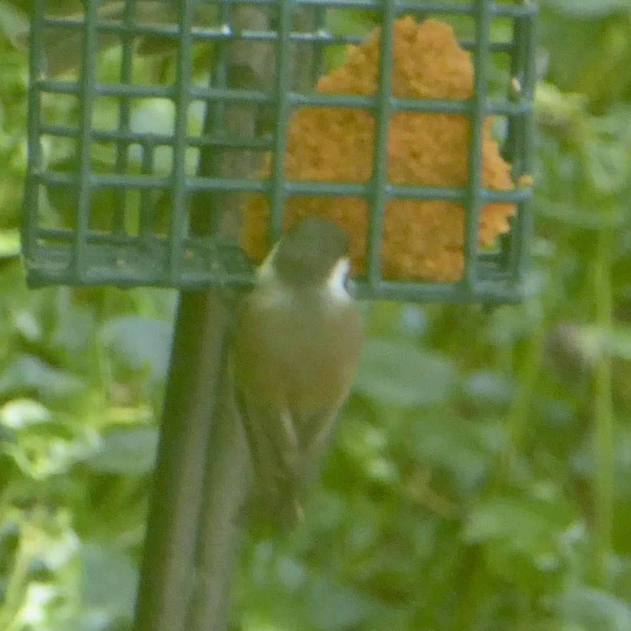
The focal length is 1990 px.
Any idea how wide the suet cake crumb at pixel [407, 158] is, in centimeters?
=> 9.4 cm
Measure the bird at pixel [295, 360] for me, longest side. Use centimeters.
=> 11.3 cm
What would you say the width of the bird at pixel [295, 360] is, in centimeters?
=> 4.5 cm
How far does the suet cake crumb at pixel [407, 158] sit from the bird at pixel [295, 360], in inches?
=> 3.4 in
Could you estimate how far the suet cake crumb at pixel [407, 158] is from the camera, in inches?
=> 28.0 in
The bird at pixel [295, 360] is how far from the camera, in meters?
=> 0.732 m
